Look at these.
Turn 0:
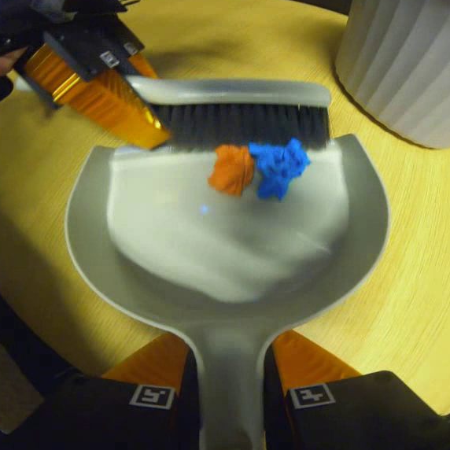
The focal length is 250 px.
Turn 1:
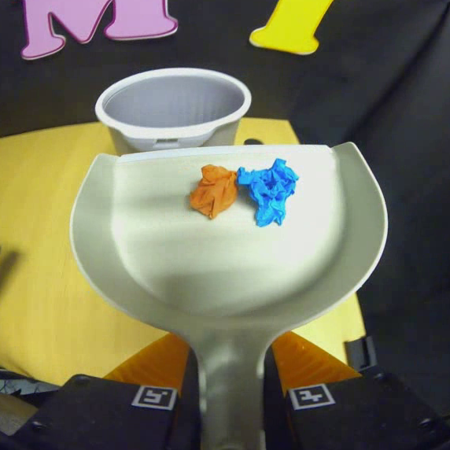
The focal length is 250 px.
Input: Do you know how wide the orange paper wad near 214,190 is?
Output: 3.1 centimetres
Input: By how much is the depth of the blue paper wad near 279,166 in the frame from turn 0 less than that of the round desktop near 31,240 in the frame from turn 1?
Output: 19.3 centimetres
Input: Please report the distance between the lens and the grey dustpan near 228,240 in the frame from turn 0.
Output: 17.6 centimetres
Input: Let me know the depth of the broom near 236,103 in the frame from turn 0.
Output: 16.7 centimetres
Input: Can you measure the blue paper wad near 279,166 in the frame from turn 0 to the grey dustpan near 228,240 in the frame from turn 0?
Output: 7.2 centimetres
